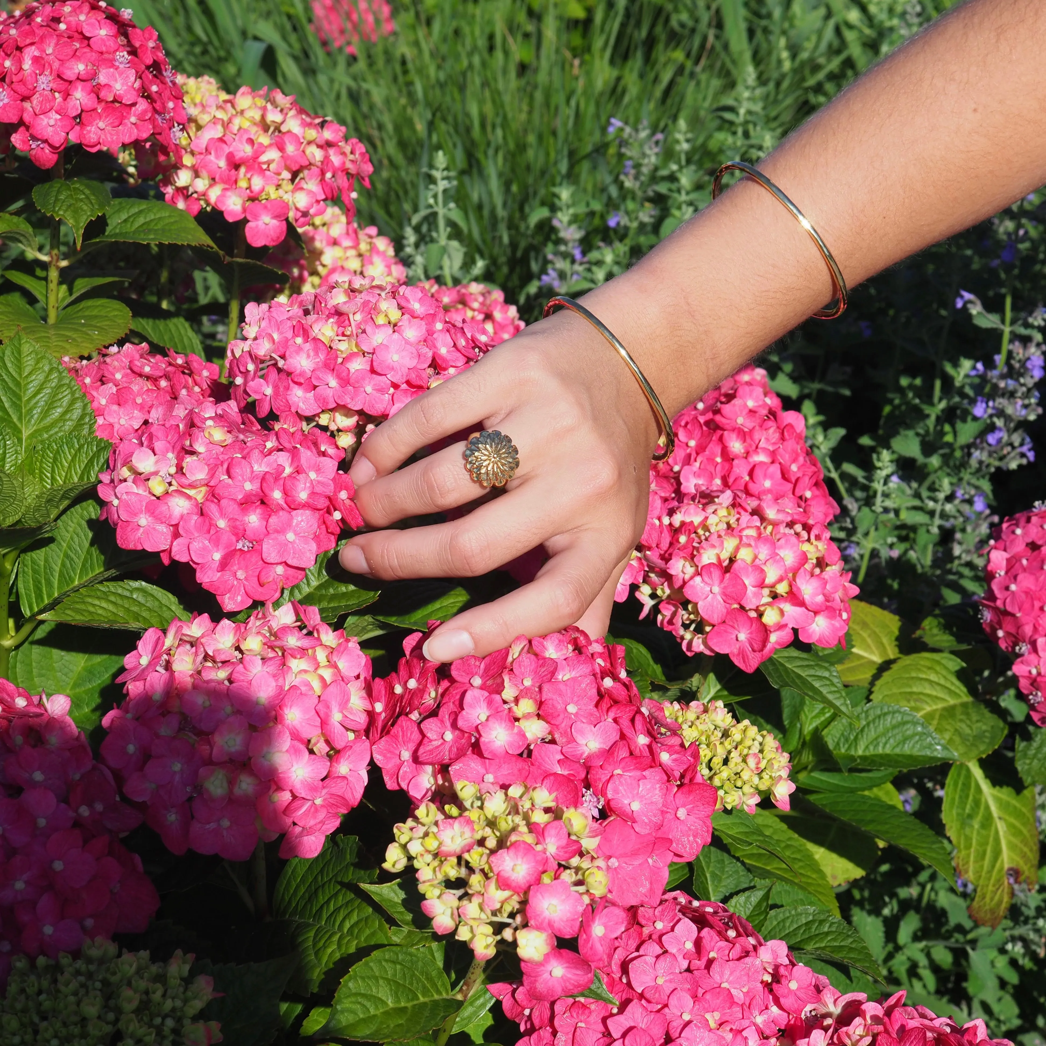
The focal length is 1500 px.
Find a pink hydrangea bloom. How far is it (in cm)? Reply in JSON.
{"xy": [703, 989], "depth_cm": 47.5}
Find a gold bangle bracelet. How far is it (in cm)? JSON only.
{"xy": [633, 367], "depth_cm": 55.4}
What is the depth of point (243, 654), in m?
0.490
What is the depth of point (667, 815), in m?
0.467
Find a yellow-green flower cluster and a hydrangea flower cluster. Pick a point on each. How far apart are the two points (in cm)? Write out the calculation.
Yellow-green flower cluster: at (480, 863), depth ~ 44.2 cm
Hydrangea flower cluster: at (552, 785), depth ~ 45.0 cm
Difference across the image ~ 3.0 cm
Depth difference = 45.0 - 44.2 = 0.8 cm
Straight-line distance = sqrt(difference across the image**2 + depth difference**2) = sqrt(3.0**2 + 0.8**2) = 3.1 cm
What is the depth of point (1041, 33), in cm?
53.2
